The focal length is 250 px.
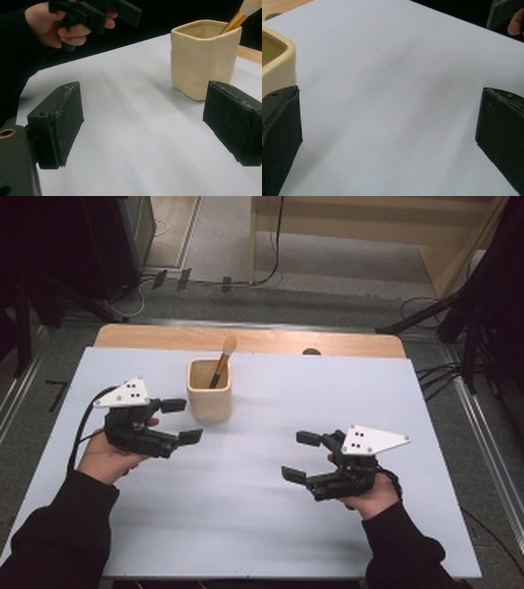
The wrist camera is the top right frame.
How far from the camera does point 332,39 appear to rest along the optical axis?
0.40 meters

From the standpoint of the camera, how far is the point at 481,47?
1.598ft

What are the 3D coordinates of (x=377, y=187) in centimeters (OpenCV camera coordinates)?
(-1.5, 8.4, 23.7)

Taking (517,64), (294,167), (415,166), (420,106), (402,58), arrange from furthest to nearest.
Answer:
(517,64), (402,58), (420,106), (415,166), (294,167)

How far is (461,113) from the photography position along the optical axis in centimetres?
34.2

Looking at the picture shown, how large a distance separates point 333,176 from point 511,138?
0.18m

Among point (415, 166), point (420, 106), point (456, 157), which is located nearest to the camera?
point (415, 166)

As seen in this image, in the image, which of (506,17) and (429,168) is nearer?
(506,17)

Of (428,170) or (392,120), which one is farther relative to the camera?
(392,120)

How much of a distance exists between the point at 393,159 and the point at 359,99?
3.55 inches

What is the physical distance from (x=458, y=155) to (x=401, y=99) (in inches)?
3.82

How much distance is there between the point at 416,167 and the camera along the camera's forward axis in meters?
0.26

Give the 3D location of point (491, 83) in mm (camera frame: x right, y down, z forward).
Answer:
(149, -22, 408)

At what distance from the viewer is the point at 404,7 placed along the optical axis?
0.54 m

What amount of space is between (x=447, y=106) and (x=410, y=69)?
8.3cm

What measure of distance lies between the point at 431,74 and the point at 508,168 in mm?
307

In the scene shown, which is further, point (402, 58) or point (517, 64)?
point (517, 64)

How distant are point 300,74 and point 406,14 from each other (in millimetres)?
281

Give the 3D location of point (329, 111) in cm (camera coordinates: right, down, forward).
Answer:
(-7.5, 1.6, 28.9)

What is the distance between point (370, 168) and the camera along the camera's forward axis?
0.25 meters

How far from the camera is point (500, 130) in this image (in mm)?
94

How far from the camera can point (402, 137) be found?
0.29 m

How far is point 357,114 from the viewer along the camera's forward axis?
29.6 cm
